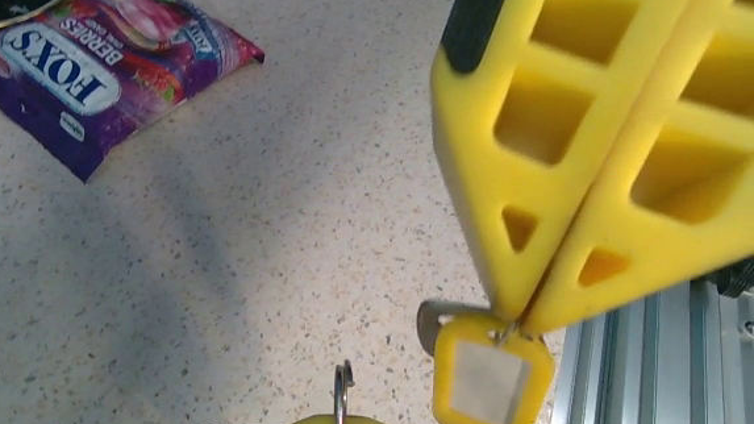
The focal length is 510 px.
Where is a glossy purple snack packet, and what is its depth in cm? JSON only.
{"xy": [86, 74], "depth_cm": 32.7}
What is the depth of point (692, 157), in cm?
6.4
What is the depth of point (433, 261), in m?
0.318
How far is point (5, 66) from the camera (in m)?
0.333
